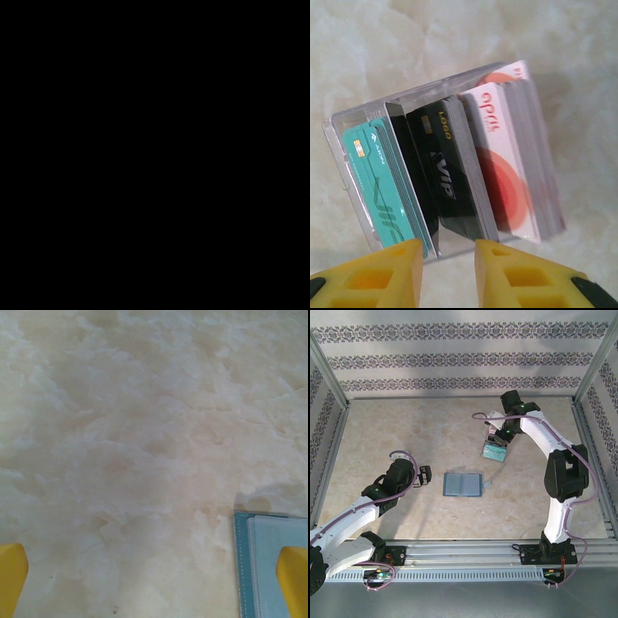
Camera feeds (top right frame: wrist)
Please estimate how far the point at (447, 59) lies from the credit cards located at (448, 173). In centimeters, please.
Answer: 9.3
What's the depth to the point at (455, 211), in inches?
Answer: 6.1
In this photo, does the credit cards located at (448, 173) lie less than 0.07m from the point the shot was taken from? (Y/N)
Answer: N.
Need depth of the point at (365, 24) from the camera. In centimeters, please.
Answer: 17.4
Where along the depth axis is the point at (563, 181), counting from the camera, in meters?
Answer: 0.227
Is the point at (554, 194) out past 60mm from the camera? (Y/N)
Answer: Y.
